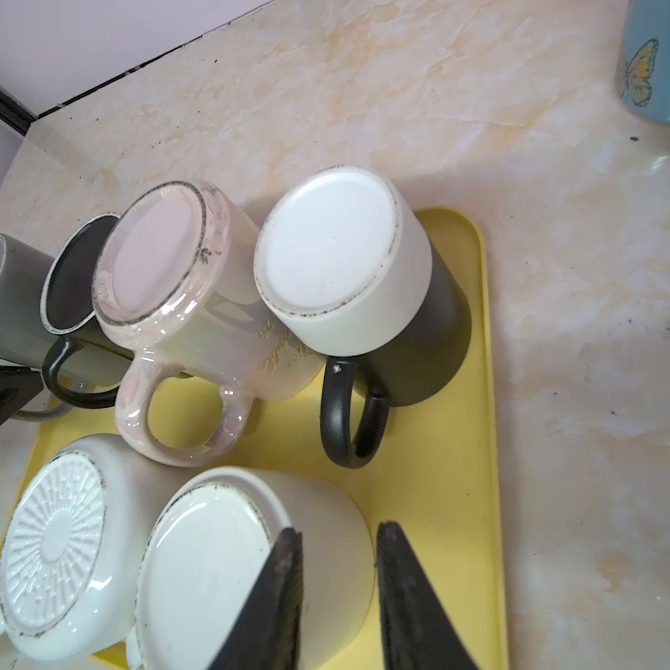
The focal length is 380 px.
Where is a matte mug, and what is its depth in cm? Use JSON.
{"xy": [339, 255], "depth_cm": 15.0}
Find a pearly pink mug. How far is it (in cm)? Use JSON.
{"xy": [172, 279], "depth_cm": 16.5}
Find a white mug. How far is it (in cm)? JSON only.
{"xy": [54, 529], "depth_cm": 18.7}
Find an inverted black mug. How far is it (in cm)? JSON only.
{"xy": [75, 279], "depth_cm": 24.2}
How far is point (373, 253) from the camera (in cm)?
14.2
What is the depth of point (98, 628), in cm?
16.6
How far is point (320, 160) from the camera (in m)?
0.329
